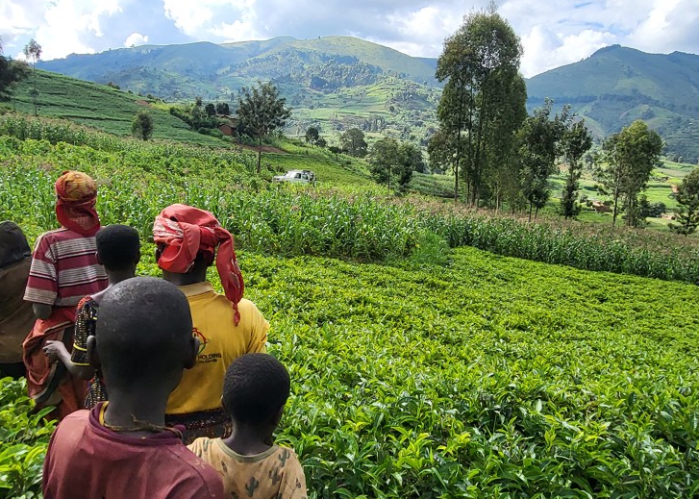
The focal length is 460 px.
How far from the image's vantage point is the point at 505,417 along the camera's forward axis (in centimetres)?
361

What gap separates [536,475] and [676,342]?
28.0 feet

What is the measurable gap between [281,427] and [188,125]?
60.5 meters

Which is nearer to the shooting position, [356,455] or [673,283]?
[356,455]

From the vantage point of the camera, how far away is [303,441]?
8.80 ft

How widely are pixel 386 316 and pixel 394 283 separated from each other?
2.60 metres

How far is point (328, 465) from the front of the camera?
2.58 meters

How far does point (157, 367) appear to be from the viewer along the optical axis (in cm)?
134

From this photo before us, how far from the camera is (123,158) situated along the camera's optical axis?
2318 cm

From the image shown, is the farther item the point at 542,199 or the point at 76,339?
the point at 542,199

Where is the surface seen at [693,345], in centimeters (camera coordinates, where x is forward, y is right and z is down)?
(924, 686, 192)

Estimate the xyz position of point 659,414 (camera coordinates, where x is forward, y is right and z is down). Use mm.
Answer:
(3684, 2465, 1318)

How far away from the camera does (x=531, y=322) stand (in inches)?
351

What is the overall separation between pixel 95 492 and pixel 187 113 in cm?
6568

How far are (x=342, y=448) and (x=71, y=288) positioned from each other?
1982 mm

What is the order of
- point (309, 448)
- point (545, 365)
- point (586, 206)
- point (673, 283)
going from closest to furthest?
1. point (309, 448)
2. point (545, 365)
3. point (673, 283)
4. point (586, 206)

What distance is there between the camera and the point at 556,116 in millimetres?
31740

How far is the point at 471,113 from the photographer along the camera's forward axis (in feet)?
95.5

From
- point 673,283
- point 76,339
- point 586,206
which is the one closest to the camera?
point 76,339

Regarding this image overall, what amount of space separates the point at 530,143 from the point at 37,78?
6836cm

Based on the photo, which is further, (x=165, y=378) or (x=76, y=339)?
(x=76, y=339)

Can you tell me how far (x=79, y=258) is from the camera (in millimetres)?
2974

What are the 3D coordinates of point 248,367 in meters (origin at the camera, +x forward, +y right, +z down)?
(1.72, -0.38, 0.44)
